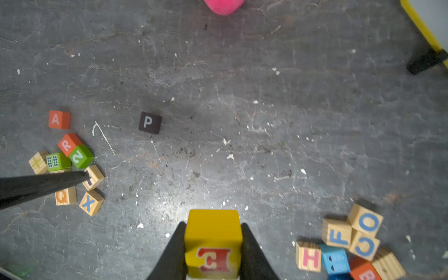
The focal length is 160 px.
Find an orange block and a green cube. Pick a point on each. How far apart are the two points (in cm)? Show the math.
Orange block: at (59, 118), depth ~ 28.4 cm
Green cube: at (81, 156), depth ~ 27.8 cm
Offset across the image ~ 7.9 cm
Depth offset = 28.4 - 27.8 = 0.6 cm
Straight-line distance = sqrt(offset across the image**2 + depth offset**2) = sqrt(7.9**2 + 0.6**2) = 7.9 cm
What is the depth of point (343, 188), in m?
0.23
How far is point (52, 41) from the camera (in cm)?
30.2
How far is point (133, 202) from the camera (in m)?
0.28
